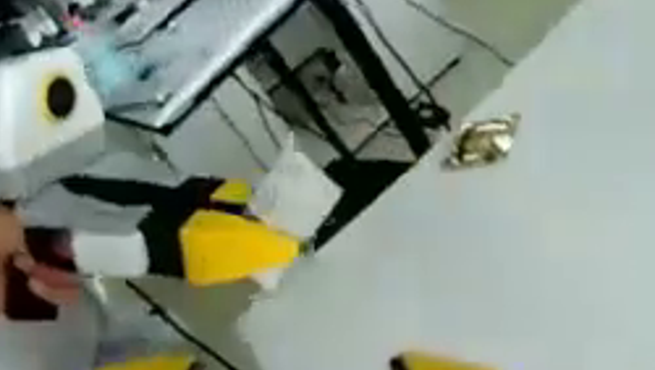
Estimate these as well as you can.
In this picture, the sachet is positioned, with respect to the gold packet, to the left.
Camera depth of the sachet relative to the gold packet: closer.
